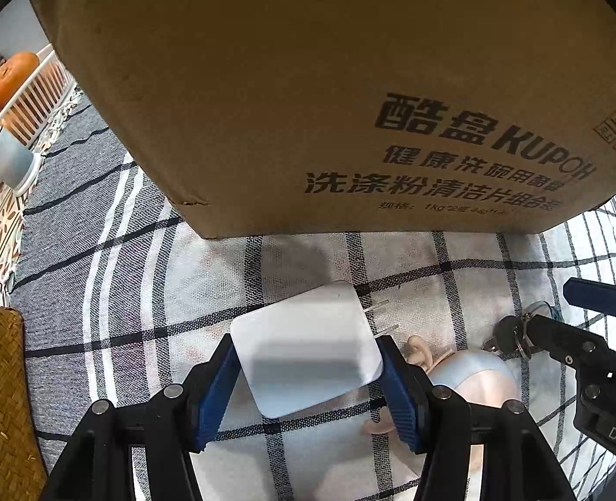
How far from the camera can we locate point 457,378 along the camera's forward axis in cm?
9.2

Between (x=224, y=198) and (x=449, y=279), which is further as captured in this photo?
(x=449, y=279)

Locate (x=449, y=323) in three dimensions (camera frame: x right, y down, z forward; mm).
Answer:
(76, 38, 126)

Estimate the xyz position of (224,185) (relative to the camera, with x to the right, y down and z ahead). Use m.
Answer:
(-0.027, -0.022, 0.084)

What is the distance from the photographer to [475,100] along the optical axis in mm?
47

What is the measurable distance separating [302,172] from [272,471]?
0.438 ft

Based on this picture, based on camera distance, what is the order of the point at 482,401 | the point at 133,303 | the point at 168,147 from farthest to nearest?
1. the point at 133,303
2. the point at 482,401
3. the point at 168,147

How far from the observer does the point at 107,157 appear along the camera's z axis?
0.152m

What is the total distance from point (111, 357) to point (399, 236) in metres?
0.175

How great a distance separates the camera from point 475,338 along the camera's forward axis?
123mm

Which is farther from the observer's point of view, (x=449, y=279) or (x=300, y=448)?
(x=449, y=279)

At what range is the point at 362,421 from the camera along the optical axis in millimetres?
108

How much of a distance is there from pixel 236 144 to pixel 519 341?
163mm

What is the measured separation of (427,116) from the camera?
0.181ft

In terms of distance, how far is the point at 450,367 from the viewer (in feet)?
0.319

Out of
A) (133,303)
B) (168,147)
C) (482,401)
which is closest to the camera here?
(168,147)

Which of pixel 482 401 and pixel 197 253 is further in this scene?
pixel 197 253

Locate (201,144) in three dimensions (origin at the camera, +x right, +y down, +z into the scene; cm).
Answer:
(-2.8, -2.8, 6.3)

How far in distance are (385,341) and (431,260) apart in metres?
0.057

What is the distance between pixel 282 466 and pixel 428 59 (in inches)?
6.24

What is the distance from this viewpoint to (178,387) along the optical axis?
0.073m

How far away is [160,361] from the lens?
0.369 ft

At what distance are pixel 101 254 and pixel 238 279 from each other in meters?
0.093
